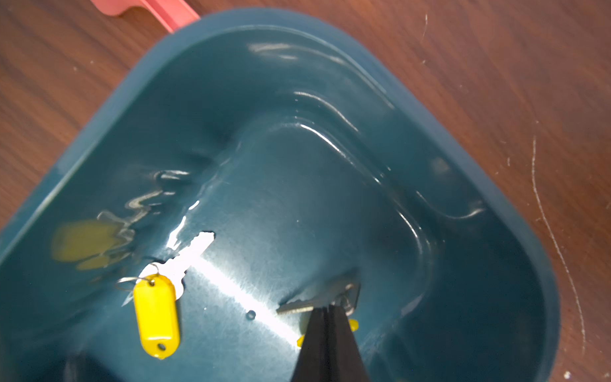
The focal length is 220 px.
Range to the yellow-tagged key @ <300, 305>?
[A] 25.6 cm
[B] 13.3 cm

B

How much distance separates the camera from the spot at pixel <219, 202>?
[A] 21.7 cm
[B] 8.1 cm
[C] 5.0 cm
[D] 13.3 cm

D

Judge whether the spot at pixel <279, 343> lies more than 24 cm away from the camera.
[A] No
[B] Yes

A

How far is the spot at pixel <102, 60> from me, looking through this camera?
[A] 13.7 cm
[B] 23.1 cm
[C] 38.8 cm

A

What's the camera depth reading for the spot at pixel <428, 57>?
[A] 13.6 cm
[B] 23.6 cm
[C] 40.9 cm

A

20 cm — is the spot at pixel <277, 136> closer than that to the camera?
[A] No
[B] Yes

B

